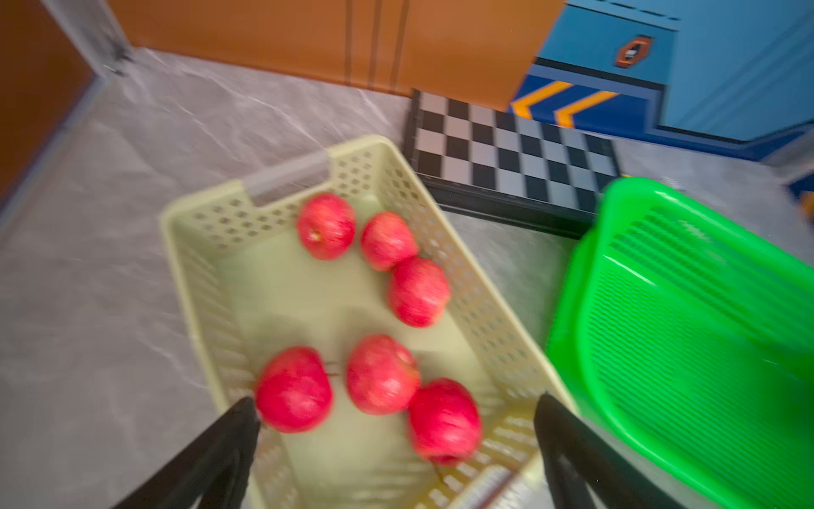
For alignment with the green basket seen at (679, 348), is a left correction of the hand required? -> No.
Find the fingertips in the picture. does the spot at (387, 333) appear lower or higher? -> In the picture, the spot at (387, 333) appears higher than the fingertips.
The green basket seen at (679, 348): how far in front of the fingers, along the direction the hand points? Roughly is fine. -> Approx. 19 centimetres.
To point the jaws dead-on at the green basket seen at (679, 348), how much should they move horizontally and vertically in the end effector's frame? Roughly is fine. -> Aligning the claw with the green basket seen at (679, 348) in gripper coordinates takes 34 centimetres to the right and 16 centimetres down.
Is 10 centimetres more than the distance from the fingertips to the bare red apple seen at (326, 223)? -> No.
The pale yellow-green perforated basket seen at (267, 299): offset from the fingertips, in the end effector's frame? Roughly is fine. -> You'd move 13 centimetres to the left, 8 centimetres down and 17 centimetres forward.
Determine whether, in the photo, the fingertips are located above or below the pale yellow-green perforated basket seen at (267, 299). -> The fingertips appear below the pale yellow-green perforated basket seen at (267, 299) in the photo.
